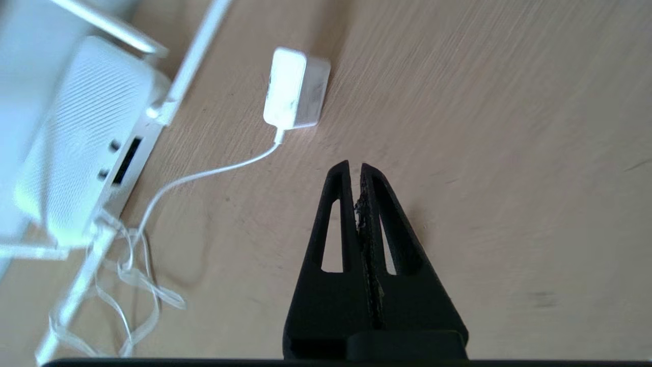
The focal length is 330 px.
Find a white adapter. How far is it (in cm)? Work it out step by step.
Position in the image: (299, 72)
Edges: (287, 129), (303, 53)
Span in pixels = √((303 - 287)² + (129 - 53)²) = 78 px
Actual span ≈ 5.6 cm
Depth = focal length · actual span / span in pixels = 330 · 5.6 / 78 = 23.7 cm
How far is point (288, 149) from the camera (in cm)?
31.7
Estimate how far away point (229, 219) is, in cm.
33.3
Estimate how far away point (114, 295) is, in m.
0.378
